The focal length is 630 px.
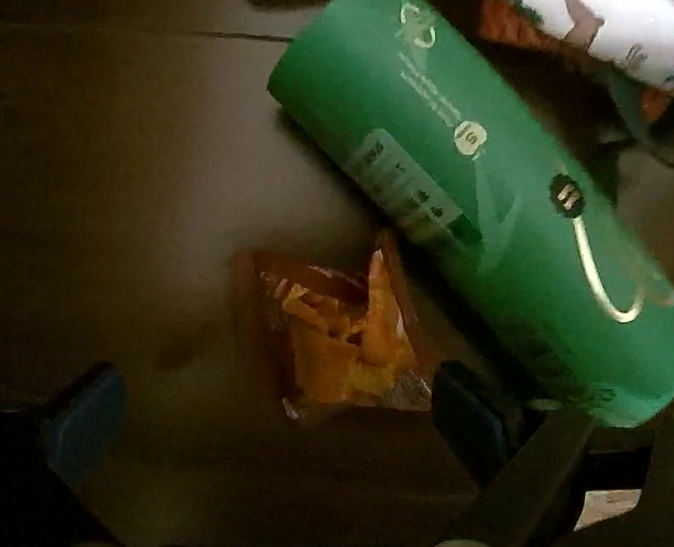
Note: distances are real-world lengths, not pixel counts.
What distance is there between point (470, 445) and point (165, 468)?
0.347 feet

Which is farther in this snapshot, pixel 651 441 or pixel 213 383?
pixel 213 383

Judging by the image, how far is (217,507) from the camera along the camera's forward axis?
18.3 cm

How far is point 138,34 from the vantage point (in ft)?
0.564

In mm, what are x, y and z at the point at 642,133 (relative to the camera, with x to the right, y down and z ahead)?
(89, -39, 163)

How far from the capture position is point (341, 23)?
0.431 feet

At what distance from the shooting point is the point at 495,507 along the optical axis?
0.241 ft

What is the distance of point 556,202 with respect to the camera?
0.452 ft

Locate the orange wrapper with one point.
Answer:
[337, 336]

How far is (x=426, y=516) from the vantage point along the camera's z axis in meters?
0.187

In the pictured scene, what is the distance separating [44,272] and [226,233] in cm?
5.8

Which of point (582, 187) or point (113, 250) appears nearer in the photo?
point (582, 187)

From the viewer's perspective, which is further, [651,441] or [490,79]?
[490,79]

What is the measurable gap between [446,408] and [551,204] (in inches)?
2.04

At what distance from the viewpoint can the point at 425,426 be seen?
0.185 m

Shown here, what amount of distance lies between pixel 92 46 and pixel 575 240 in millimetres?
146

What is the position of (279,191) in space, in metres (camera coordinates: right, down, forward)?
(-0.016, -0.023, 0.177)

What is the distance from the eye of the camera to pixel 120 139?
0.174 metres
